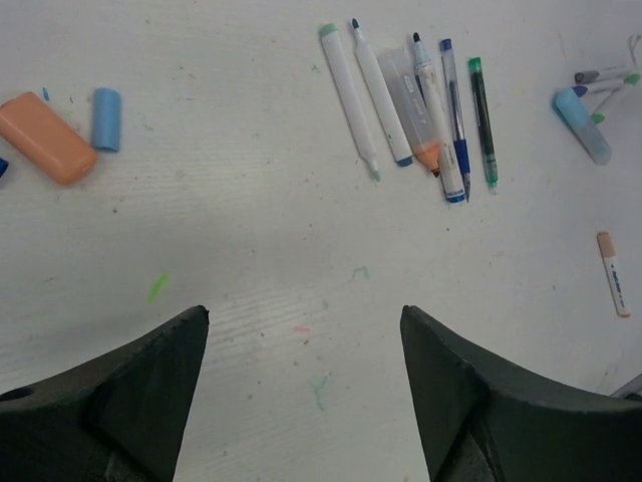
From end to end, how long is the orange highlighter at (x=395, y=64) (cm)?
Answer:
10.2cm
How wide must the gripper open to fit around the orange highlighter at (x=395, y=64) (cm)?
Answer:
2.2cm
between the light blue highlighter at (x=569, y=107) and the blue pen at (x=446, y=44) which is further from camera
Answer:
The light blue highlighter
